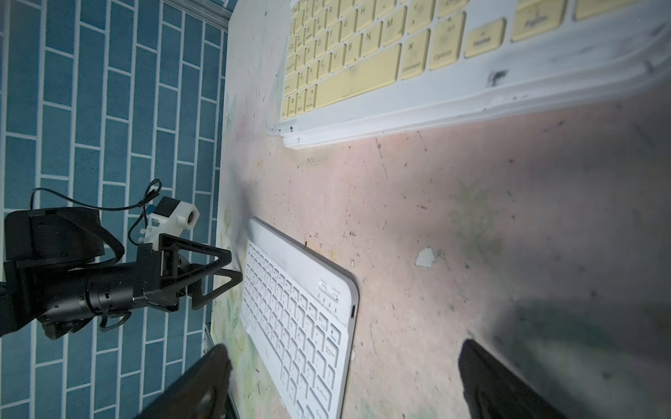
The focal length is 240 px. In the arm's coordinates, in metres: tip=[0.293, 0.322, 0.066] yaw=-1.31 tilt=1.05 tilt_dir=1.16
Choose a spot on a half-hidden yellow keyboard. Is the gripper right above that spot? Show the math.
Half-hidden yellow keyboard: at (434, 54)
Going straight down, the gripper lands at: (421, 325)
Error right in the image ≈ 0.024 m
Error up in the image ≈ 0.121 m
Image right, in the arm's axes = (cos(yaw), sin(yaw)) = (cos(-1.31), sin(-1.31)) = (0.258, -0.966)
Image up, in the arm's axes = (-sin(yaw), cos(yaw)) = (0.966, 0.258)
Move = error right · image right + error up · image up = 0.024 · (0.258, -0.966) + 0.121 · (0.966, 0.258) = (0.123, 0.008) m
Target = tip + move = (0.293, 0.322) + (0.123, 0.008) = (0.416, 0.330) m
Distance to move = √(0.123² + 0.008²) = 0.123 m
Lined up (within 0.02 m)? 0.123 ≥ 0.02, so no
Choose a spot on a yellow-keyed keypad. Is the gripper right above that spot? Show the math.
Yellow-keyed keypad: at (448, 31)
Going straight down, the gripper lands at: (421, 325)
Error right in the image ≈ 0.031 m
Error up in the image ≈ 0.127 m
Image right, in the arm's axes = (cos(yaw), sin(yaw)) = (cos(-1.31), sin(-1.31)) = (0.258, -0.966)
Image up, in the arm's axes = (-sin(yaw), cos(yaw)) = (0.966, 0.258)
Move = error right · image right + error up · image up = 0.031 · (0.258, -0.966) + 0.127 · (0.966, 0.258) = (0.131, 0.003) m
Target = tip + move = (0.293, 0.322) + (0.131, 0.003) = (0.424, 0.325) m
Distance to move = √(0.131² + 0.003²) = 0.131 m
Lined up (within 0.02 m)? 0.131 ≥ 0.02, so no
